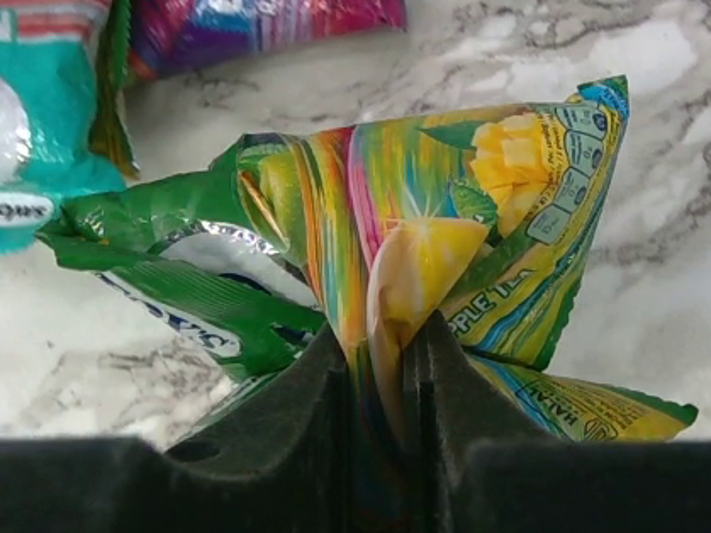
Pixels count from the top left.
The spot at pixel (x=309, y=60) is how far from the camera, in cm?

Roughly 22.7 cm.

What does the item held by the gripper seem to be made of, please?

It seems to be made of thin, shiny plastic film.

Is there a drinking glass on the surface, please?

No, there isn't.

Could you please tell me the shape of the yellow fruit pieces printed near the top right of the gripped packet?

Roughly cube-shaped chunks

Depth reading at the green-yellow snack packet at (x=457, y=213), in cm?

Roughly 12.3 cm.

